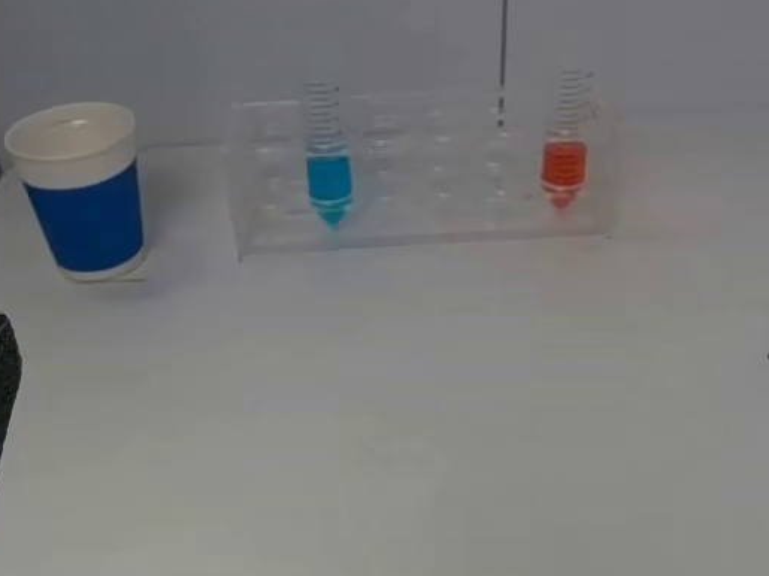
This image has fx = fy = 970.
What's the span of the blue-and-white paper cup located at 70,142 along its longest direction? (in inches)
=> Around 4.4 inches.
What's the grasp width for the blue-and-white paper cup located at 70,142? (in inches)
=> Around 2.5 inches.
For this image, determine the depth of the blue-and-white paper cup located at 70,142. (in inches)
=> Around 23.4 inches.
